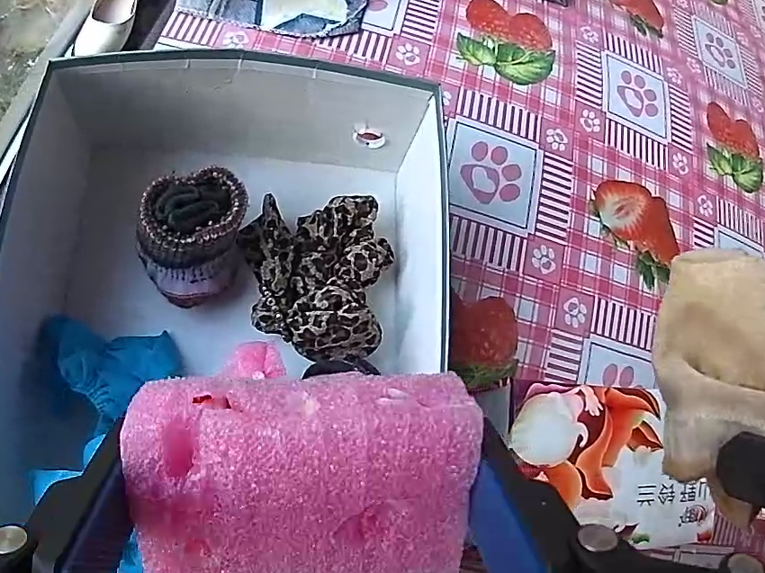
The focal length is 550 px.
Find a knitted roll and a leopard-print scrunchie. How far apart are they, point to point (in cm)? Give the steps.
Knitted roll: pixel (191, 234), depth ≈ 26.1 cm
Leopard-print scrunchie: pixel (319, 273), depth ≈ 30.4 cm
Gap in the image plane ≈ 6.5 cm
Depth gap = 30.4 - 26.1 = 4.3 cm
Straight-line distance = √(gap in the image plane² + depth gap²) = √(6.5² + 4.3²) = 7.8 cm
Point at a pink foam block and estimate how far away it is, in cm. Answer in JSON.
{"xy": [301, 483], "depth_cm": 9.8}
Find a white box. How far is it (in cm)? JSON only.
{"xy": [226, 89], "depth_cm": 28.0}
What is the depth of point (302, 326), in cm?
28.2
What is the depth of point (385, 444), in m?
0.099
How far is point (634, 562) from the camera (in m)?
0.066
